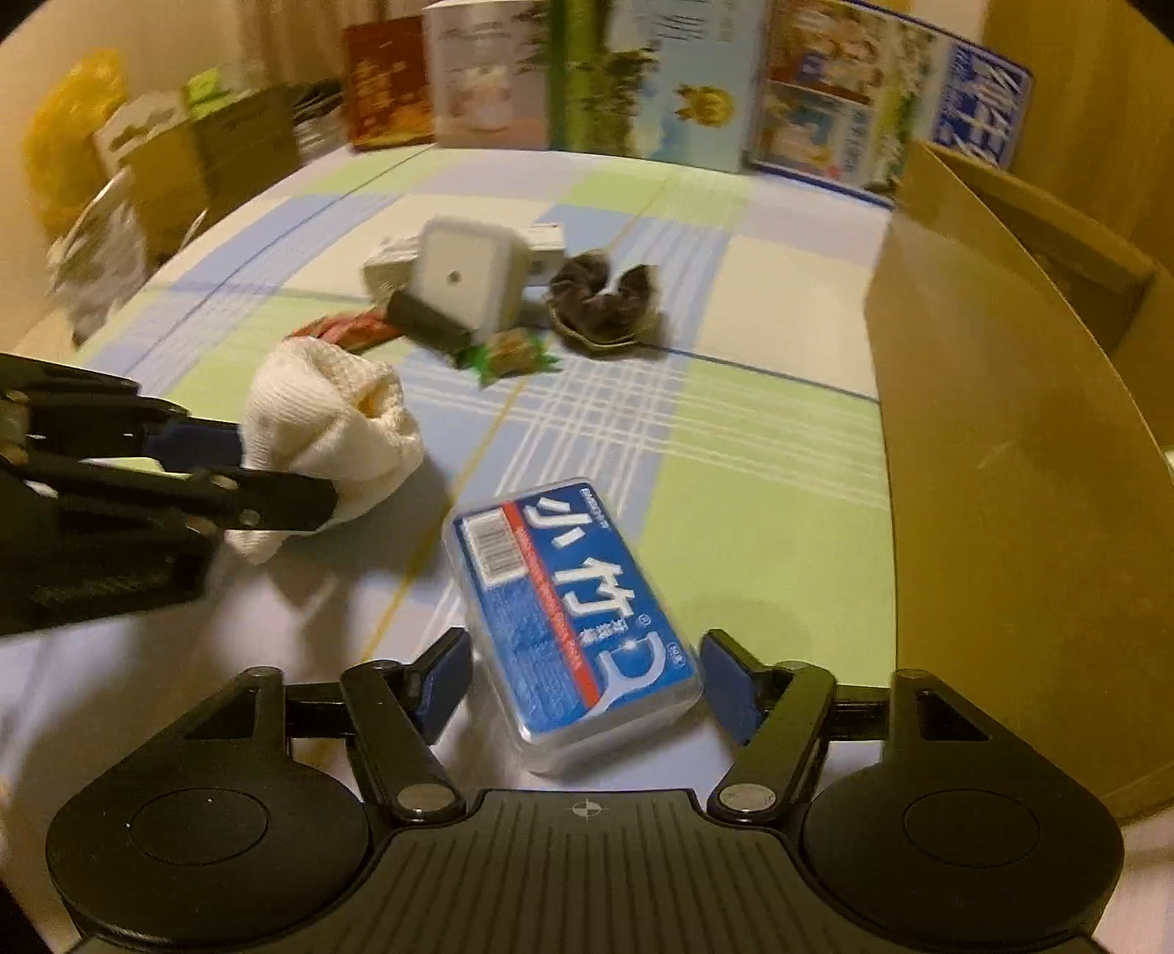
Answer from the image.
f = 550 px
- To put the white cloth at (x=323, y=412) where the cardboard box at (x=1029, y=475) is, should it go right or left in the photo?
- Right
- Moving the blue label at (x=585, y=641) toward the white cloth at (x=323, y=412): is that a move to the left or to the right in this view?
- Left
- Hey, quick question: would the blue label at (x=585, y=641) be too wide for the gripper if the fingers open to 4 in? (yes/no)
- No
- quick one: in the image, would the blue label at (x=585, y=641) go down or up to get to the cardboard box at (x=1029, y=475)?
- Up
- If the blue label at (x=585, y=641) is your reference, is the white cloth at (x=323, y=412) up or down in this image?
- Up
